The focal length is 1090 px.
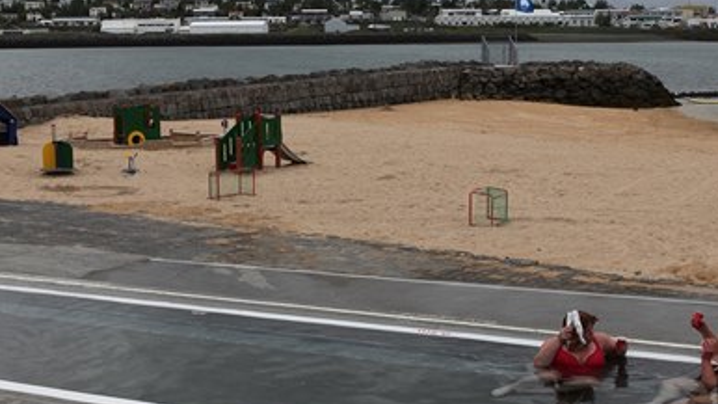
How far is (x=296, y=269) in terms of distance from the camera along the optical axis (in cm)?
1414

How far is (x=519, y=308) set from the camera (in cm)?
1207

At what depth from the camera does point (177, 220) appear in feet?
59.4

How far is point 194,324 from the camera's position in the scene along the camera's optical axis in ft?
37.5

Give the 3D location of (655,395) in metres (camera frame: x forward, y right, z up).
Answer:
(9.31, 2.49, -1.63)

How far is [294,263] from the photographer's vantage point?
1452cm

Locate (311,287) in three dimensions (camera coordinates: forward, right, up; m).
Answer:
(12.99, -0.57, -1.02)

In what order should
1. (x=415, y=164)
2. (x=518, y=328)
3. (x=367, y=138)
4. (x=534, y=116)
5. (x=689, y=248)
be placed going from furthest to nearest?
(x=534, y=116), (x=367, y=138), (x=415, y=164), (x=689, y=248), (x=518, y=328)

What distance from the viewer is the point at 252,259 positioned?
14.7 meters

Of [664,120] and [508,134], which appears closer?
[508,134]

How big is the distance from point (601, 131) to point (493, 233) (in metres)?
26.8

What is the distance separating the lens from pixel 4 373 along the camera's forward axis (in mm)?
9735

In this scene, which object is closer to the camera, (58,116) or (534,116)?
(58,116)

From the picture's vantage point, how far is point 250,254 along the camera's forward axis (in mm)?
15129

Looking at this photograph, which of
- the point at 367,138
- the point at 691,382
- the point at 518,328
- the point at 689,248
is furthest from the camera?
the point at 367,138

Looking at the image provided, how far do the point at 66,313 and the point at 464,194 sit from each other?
1113 centimetres

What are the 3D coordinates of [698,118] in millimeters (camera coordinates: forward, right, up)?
(56606, 17349, 4286)

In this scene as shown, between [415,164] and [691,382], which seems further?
[415,164]

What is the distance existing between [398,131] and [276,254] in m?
20.0

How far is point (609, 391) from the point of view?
9453 mm

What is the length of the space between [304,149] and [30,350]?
1913 cm

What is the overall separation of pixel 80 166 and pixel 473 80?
4008 centimetres

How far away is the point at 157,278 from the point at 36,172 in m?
11.9
